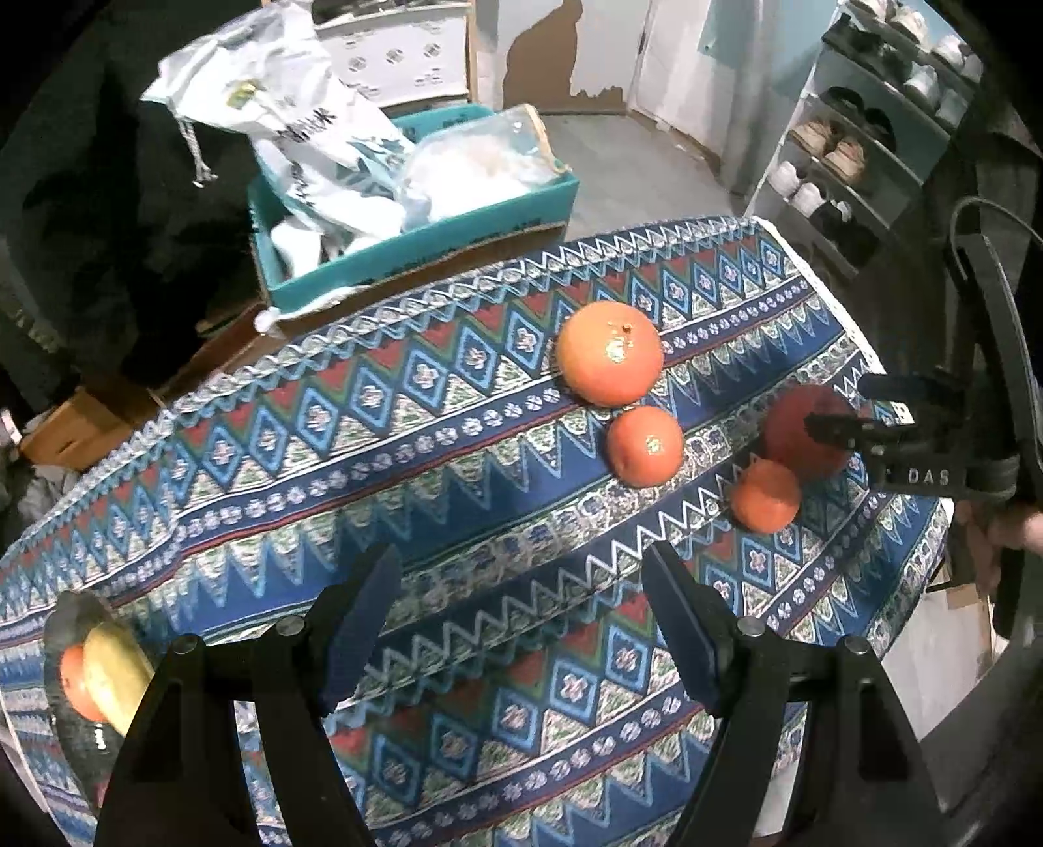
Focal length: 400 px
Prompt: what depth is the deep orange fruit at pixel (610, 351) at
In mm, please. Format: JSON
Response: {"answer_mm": 218}

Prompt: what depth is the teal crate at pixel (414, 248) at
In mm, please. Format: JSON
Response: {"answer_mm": 344}

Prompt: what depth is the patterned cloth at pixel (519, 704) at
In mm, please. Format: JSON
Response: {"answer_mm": 181}

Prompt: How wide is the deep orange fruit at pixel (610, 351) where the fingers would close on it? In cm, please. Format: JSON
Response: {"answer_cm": 6.4}

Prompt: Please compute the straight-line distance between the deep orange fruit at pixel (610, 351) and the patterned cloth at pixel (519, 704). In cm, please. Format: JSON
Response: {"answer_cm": 20.3}

